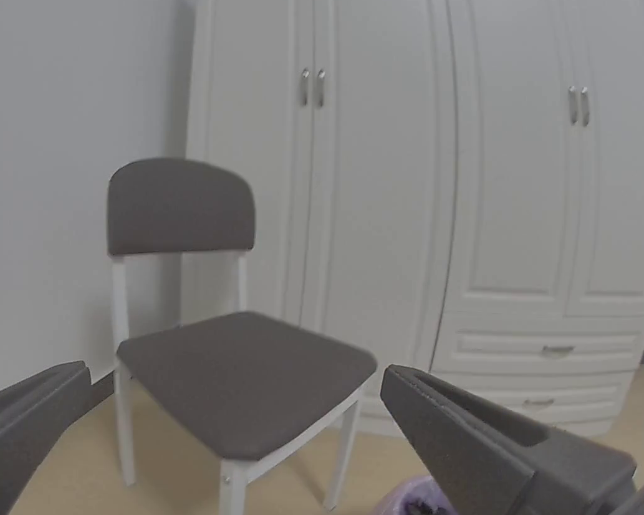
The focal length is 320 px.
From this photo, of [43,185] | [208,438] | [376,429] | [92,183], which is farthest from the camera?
[376,429]

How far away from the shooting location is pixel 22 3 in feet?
1.267

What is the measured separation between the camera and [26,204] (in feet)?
1.799

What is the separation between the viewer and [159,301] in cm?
116.9

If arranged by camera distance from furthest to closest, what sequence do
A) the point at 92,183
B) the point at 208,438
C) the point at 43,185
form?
the point at 92,183 > the point at 43,185 > the point at 208,438

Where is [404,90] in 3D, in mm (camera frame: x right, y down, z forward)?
(248, -448, 835)

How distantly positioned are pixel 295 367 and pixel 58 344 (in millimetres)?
689

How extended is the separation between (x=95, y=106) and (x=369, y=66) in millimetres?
811

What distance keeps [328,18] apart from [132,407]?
4.572ft

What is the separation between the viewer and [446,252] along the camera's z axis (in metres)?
0.904

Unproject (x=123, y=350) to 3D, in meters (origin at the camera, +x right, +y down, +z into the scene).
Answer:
(-0.351, 0.183, 0.513)

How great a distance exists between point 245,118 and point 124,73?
447 millimetres

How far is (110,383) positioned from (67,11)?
47.17 inches

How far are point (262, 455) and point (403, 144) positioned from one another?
2.603 ft

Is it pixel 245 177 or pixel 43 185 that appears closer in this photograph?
pixel 43 185

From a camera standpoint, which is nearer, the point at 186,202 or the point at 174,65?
the point at 186,202

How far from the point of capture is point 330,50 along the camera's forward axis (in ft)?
2.716

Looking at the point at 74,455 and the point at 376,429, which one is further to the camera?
the point at 376,429

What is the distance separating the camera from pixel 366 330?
961 millimetres

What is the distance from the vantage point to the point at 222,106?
2.880 feet

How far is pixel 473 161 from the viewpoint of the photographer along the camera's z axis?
2.810 feet

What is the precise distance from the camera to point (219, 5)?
0.816m

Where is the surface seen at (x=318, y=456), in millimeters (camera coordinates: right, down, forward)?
(17, 589, 908)
